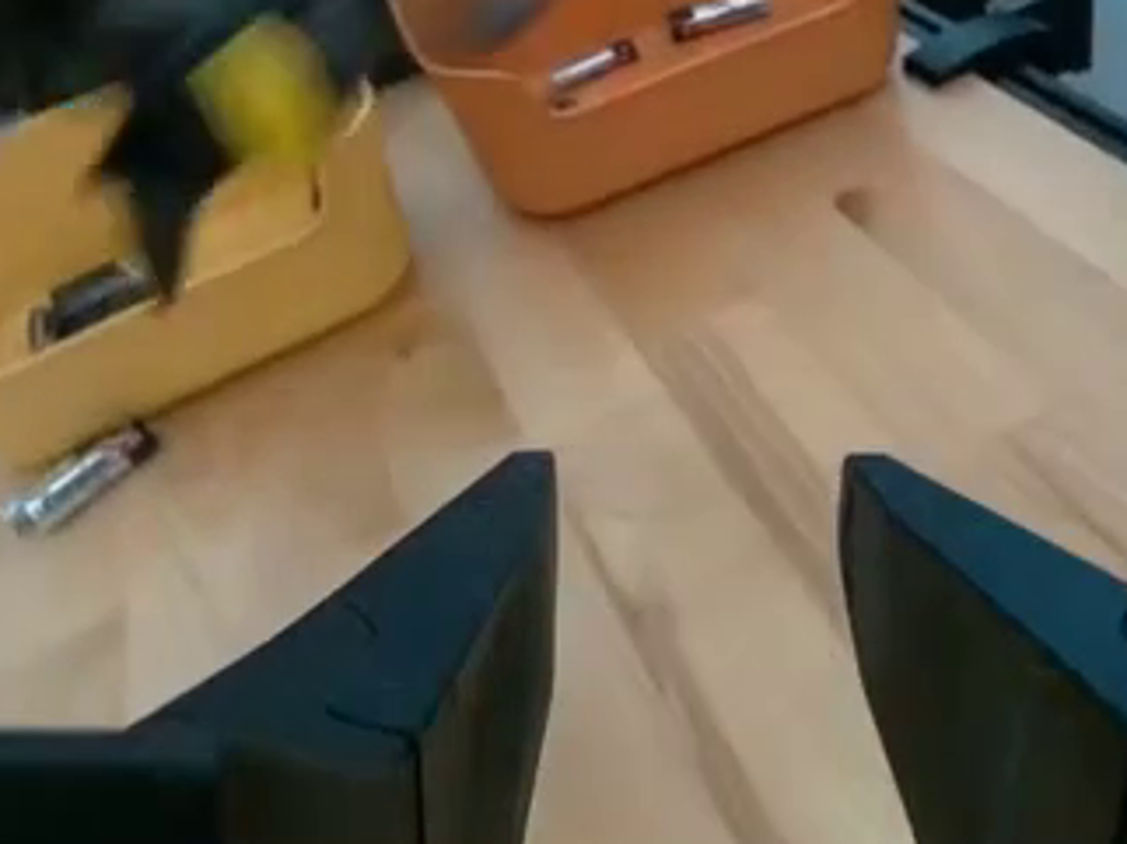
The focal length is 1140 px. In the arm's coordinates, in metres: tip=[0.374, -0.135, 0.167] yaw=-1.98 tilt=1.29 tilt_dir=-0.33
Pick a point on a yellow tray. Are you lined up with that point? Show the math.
Yellow tray: at (299, 253)
Going straight down, the gripper lands: below the image
Gap right in the image ≈ -0.164 m
Gap up in the image ≈ 0.267 m
Image right, in the arm's axes = (cos(yaw), sin(yaw)) = (cos(-1.98), sin(-1.98)) = (-0.398, -0.917)
Image up, in the arm's axes = (-sin(yaw), cos(yaw)) = (0.917, -0.398)
Move = gap right × image right + gap up × image up = -0.164 × (-0.398, -0.917) + 0.267 × (0.917, -0.398) = (0.310, 0.044) m
Goal = tip + move = (0.374, -0.135) + (0.310, 0.044) = (0.684, -0.091) m
Distance to move = √(0.310² + 0.044²) = 0.313 m
Lined up (within 0.02 m)? 0.313 ≥ 0.02, so no
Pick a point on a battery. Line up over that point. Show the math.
Battery: at (82, 481)
Going straight down, the gripper lands: below the image
Gap right in the image ≈ -0.252 m
Gap up in the image ≈ 0.209 m
Image right, in the arm's axes = (cos(yaw), sin(yaw)) = (cos(-1.98), sin(-1.98)) = (-0.398, -0.917)
Image up, in the arm's axes = (-sin(yaw), cos(yaw)) = (0.917, -0.398)
Move = gap right × image right + gap up × image up = -0.252 × (-0.398, -0.917) + 0.209 × (0.917, -0.398) = (0.292, 0.148) m
Goal = tip + move = (0.374, -0.135) + (0.292, 0.148) = (0.666, 0.013) m
Distance to move = √(0.292² + 0.148²) = 0.327 m
Lined up to begin with (within 0.02 m)? 0.327 ≥ 0.02, so no
